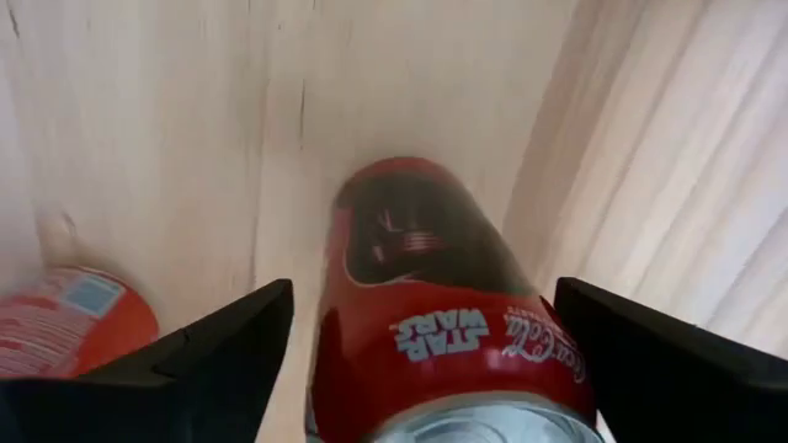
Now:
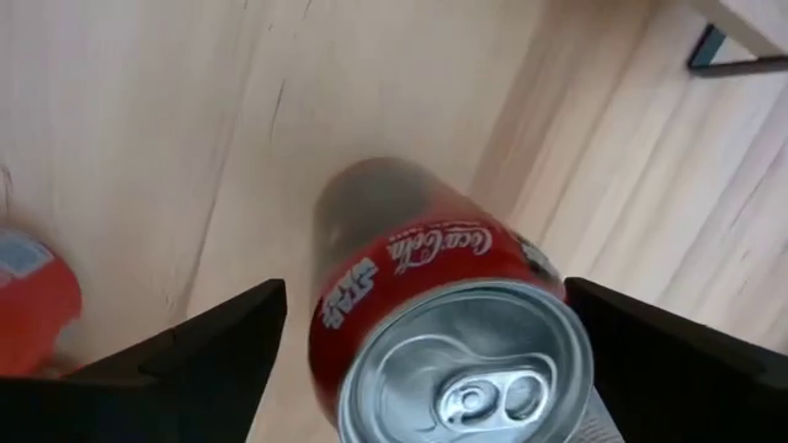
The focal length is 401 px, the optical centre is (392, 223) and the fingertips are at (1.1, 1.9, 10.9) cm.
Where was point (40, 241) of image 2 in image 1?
[110, 275]
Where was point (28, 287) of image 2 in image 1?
[110, 325]
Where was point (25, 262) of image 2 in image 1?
[101, 303]
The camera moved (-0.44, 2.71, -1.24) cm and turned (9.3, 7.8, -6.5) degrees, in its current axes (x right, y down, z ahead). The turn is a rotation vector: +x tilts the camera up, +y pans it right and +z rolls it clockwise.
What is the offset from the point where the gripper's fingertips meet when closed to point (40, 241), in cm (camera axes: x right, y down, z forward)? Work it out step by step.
Same point in image 1: (110, 275)
Lens distortion: small
Without the rotation = (110, 275) rotated by (-9.3, -7.8, 6.5) degrees = (-1, 312)
Disparity in y = 312 - 241 = 71 px
Pixels from centre = 312 - 223 = 89 px
Depth = (focal length · move down - pixels from centre · move ahead) / disparity = (401 · 2.71 - 89 · (-1.24)) / 71 = (1086.71 - (-110.36)) / 71 = 1197.07 / 71 = 16.9 cm
Right of the camera ≈ -15.1 cm
Down from the camera ≈ 0.8 cm
Offset = (right, down, depth) - fingertips = (-15.1, 0.8, 16.9) - (1.1, 1.9, 10.9) = (-16.2, -1.1, 6.0) cm
Is that point where the fingertips would close? no
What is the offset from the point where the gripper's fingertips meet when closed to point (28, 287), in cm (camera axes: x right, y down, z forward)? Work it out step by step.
Same point in image 1: (110, 325)
Lens distortion: small
Without the rotation = (110, 325) rotated by (-9.3, -7.8, 6.5) degrees = (-16, 373)
Disparity in y = 373 - 287 = 86 px
Pixels from centre = 373 - 223 = 150 px
Depth = (focal length · move down - pixels from centre · move ahead) / disparity = (401 · 2.71 - 150 · (-1.24)) / 86 = (1086.71 - (-186)) / 86 = 1272.71 / 86 = 14.8 cm
Right of the camera ≈ -13.6 cm
Down from the camera ≈ 2.4 cm
Offset = (right, down, depth) - fingertips = (-13.6, 2.4, 14.8) - (1.1, 1.9, 10.9) = (-14.7, 0.5, 3.9) cm
Is that point where the fingertips would close? no
